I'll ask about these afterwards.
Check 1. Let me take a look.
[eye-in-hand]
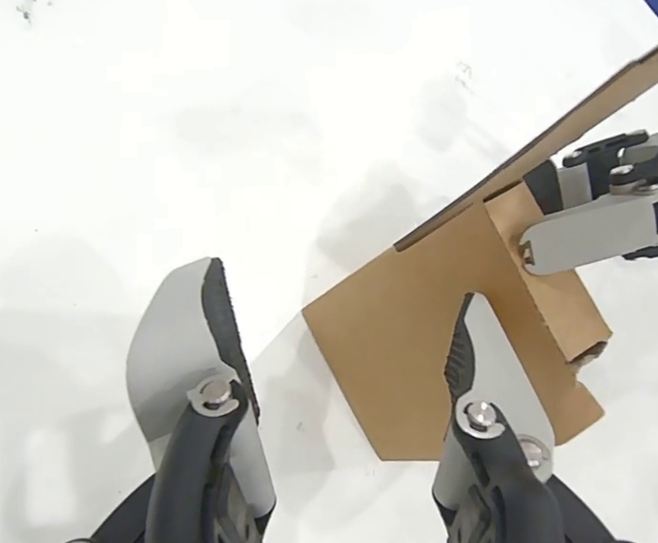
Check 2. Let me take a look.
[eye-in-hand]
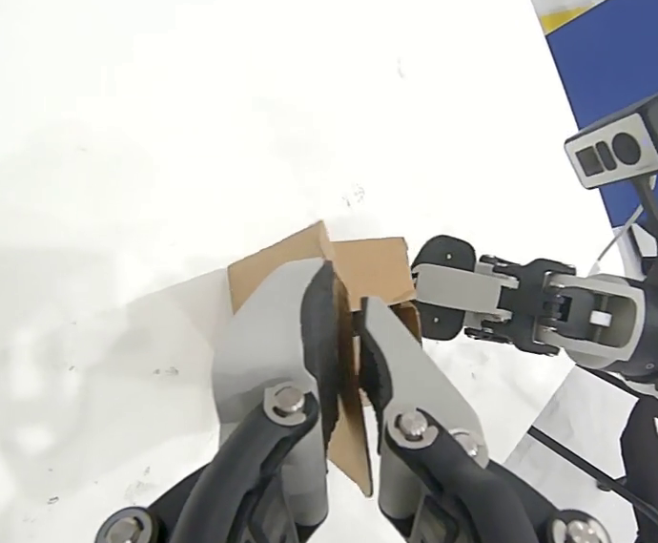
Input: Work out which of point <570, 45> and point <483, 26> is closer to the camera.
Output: Point <483, 26>.
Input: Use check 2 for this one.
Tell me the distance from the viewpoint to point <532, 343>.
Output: 9.0 inches.
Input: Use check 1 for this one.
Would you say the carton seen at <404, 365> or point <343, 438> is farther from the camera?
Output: Point <343, 438>.
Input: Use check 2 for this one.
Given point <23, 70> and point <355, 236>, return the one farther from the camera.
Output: Point <355, 236>.
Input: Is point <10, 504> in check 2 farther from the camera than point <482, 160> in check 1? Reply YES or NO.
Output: NO.
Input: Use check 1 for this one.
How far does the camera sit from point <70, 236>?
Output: 7.1 inches.
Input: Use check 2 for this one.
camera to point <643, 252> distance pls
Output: 90.0 inches.
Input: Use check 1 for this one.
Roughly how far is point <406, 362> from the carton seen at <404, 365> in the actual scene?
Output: 0.1 inches.
